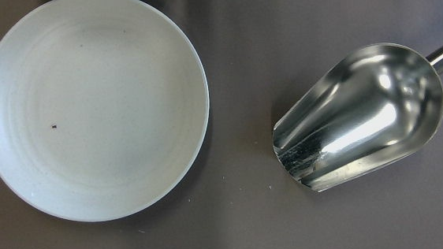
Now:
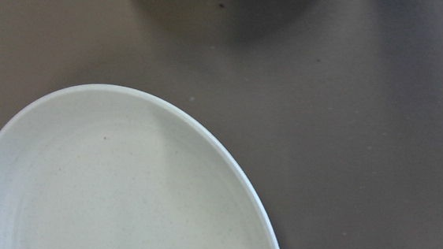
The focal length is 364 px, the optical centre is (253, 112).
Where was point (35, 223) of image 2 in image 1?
out of view
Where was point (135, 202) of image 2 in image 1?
out of view
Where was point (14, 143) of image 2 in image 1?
out of view
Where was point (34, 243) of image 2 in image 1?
out of view
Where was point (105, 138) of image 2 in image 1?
out of view
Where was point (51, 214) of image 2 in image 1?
out of view
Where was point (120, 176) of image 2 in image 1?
out of view
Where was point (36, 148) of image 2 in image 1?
out of view
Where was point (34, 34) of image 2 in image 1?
out of view
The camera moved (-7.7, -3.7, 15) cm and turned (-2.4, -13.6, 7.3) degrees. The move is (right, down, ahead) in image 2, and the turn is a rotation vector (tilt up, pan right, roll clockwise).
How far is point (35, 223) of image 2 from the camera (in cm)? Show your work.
Match in image 1: out of view, so can't triangulate
Depth ≈ 22.8 cm
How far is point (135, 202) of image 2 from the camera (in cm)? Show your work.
Match in image 1: out of view, so can't triangulate
Depth ≈ 20.9 cm
